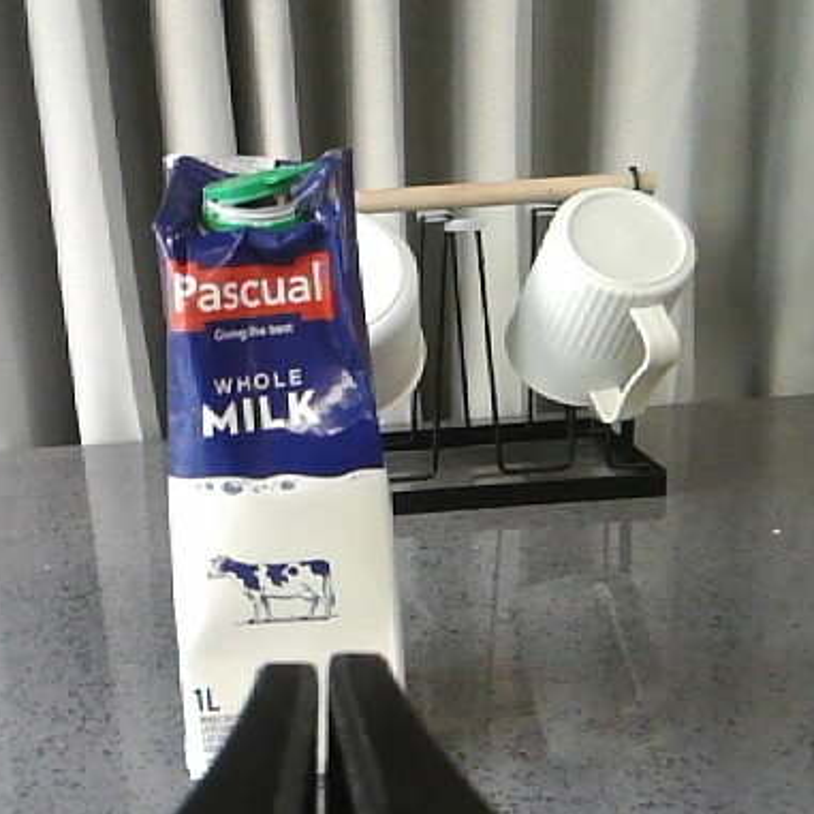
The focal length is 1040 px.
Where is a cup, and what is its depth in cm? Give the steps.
Location: (590, 340)
Edge pixels: (564, 402), (654, 199)
Size in pixels = √((654 − 564)² + (402 − 199)²) = 222 px
True size ≈ 11.7 cm
Distance = focal length × true size / size in pixels = 1040 × 11.7 / 222 = 54.8 cm
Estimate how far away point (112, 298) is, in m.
0.743
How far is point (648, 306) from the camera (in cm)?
52.7
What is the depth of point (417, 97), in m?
0.726
